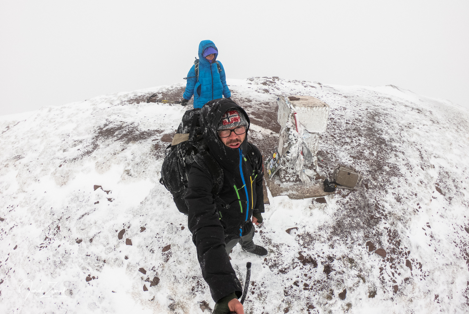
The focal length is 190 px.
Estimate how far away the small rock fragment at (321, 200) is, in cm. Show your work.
Opposite edges: (314, 200), (326, 200)
Real size ≈ 28.3 cm
Size in pixels = 326 - 314 = 12 px
Distance from the camera = focal length · real size / size in pixels = 190 · 28.3 / 12 = 448.1 cm
